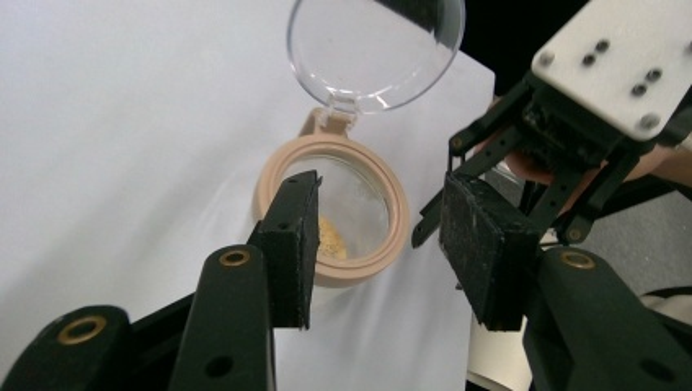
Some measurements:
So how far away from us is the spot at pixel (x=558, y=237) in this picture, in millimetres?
It's 198 millimeters away.

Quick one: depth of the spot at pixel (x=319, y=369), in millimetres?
It's 226 millimeters away.

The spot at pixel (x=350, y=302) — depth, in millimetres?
Close to 255 millimeters.

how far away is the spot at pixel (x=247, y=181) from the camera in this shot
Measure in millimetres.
Maybe 265 millimeters.

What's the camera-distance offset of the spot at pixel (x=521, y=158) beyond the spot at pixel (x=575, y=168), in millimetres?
Looks like 33 millimeters.

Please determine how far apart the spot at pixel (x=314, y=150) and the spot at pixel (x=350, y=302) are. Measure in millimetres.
Straight line: 122 millimeters.

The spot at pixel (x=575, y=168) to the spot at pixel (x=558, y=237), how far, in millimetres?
Just about 39 millimeters.

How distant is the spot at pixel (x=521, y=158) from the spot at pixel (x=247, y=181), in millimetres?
About 191 millimeters.

